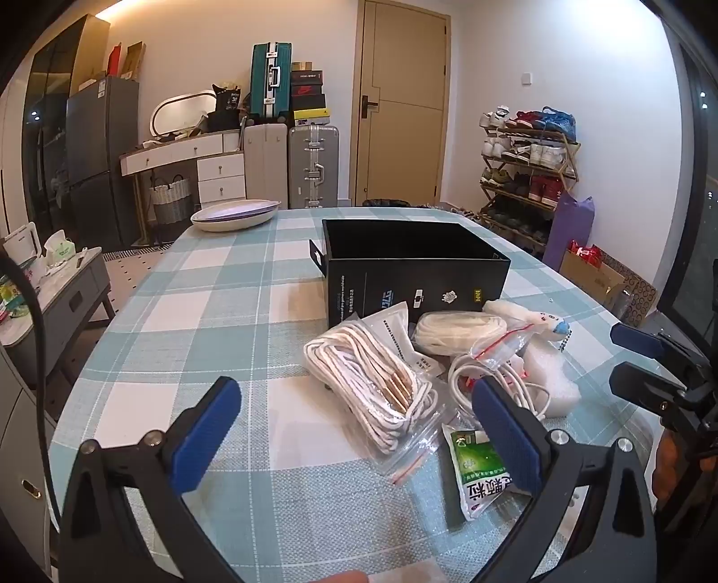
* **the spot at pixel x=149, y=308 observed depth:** 260 millimetres.
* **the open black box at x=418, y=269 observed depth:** 227 millimetres.
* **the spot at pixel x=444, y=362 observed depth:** 208 millimetres.
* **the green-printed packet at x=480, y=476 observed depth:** 122 millimetres.
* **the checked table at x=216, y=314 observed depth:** 263 millimetres.
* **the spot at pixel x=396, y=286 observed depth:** 232 millimetres.
